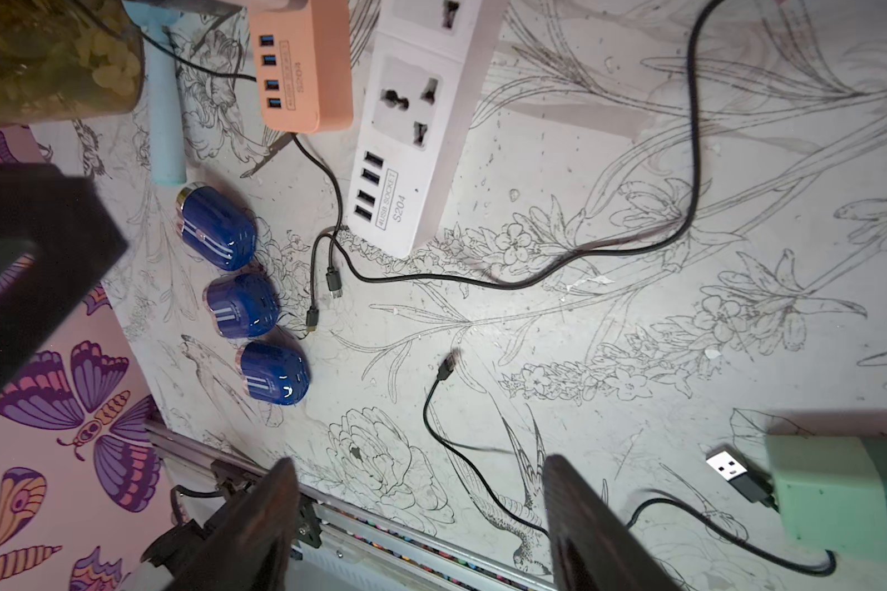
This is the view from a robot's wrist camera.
Query: How far am I from the orange power strip, measured at the fingertips, in metres? Leave out the unit.
Result: 0.207
